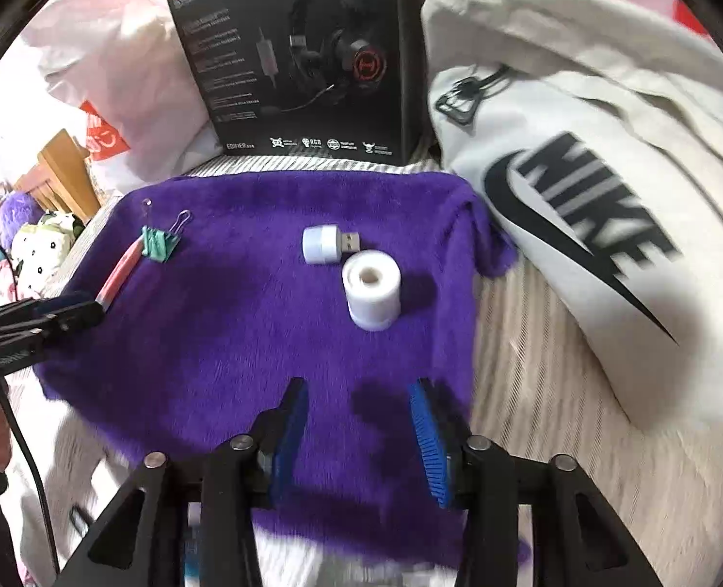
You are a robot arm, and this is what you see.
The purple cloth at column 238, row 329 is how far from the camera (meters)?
I'd estimate 0.173 m.
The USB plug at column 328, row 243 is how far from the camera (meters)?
I'd estimate 0.176 m.
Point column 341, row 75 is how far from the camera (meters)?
I'd estimate 0.190 m.
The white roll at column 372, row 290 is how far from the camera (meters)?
I'd estimate 0.144 m.
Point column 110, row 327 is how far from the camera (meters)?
I'd estimate 0.184 m.
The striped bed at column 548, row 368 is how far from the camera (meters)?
I'd estimate 0.146 m.
